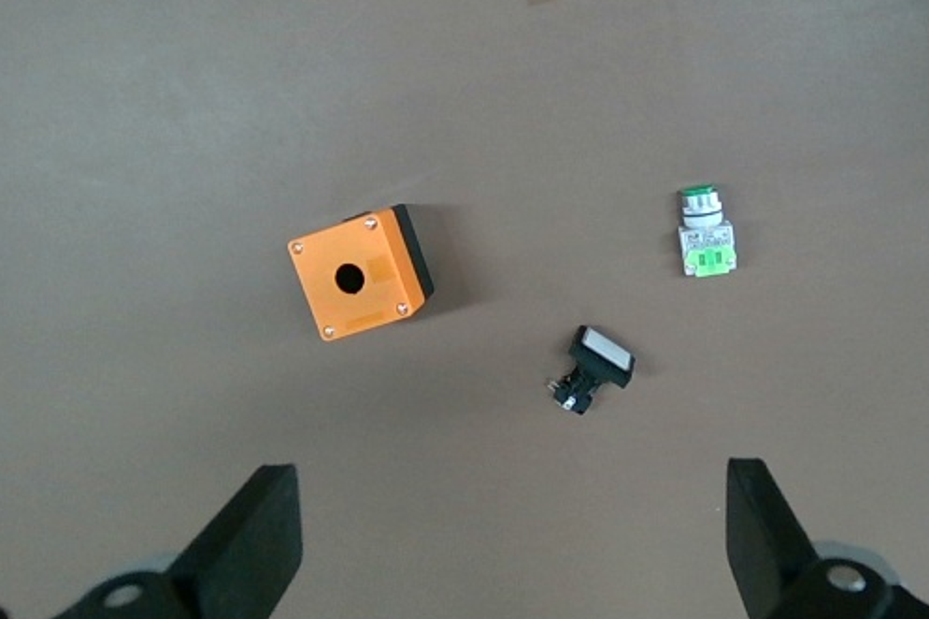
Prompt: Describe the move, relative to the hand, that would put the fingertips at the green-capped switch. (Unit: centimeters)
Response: right 11.5 centimetres, up 0.6 centimetres, forward 35.9 centimetres

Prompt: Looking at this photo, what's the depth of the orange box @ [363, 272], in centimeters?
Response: approx. 50.2 centimetres

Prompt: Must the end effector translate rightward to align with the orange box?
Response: no

